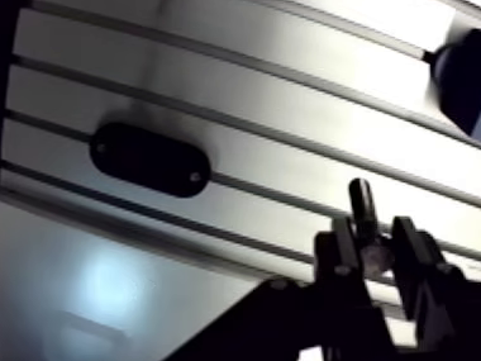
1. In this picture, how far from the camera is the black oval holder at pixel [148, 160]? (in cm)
~37.8 cm
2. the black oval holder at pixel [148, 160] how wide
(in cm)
~4.3 cm
